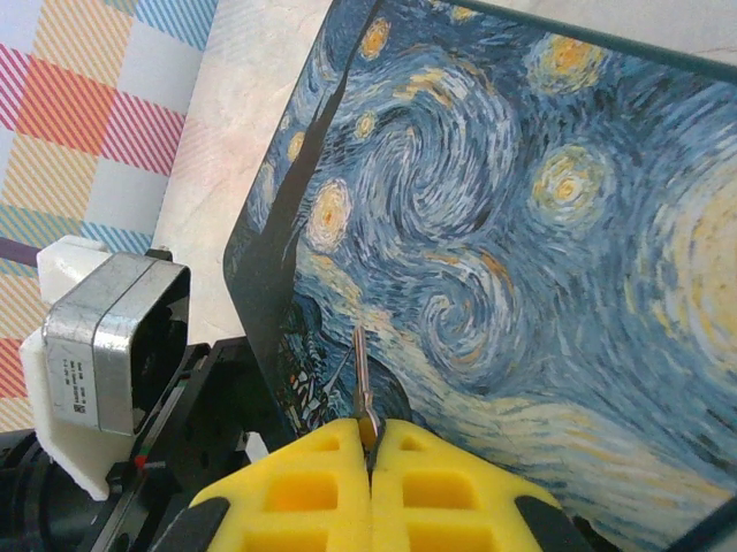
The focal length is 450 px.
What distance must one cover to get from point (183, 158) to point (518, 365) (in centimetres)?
54.0

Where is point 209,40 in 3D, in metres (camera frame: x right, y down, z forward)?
(-0.186, -0.286, 0.542)

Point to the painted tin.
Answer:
(518,230)

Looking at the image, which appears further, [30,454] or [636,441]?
[30,454]

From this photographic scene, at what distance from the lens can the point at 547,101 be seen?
0.087 metres

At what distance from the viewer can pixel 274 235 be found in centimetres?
16.6

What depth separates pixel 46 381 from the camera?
124mm

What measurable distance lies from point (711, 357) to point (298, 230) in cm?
11.8

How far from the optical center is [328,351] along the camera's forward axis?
12.9 centimetres

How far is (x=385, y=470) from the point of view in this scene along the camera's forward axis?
0.070 m

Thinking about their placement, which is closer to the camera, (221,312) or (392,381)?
(392,381)

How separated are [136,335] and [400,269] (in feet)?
0.236

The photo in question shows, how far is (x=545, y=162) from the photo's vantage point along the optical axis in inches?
3.37

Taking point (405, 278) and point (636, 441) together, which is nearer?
point (636, 441)

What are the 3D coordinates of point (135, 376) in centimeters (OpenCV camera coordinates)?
(-6.4, 2.8, 12.6)

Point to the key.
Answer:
(363,381)

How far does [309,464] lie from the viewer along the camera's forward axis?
7.3 cm

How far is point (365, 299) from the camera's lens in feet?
0.395

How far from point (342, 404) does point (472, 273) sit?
5.2 cm
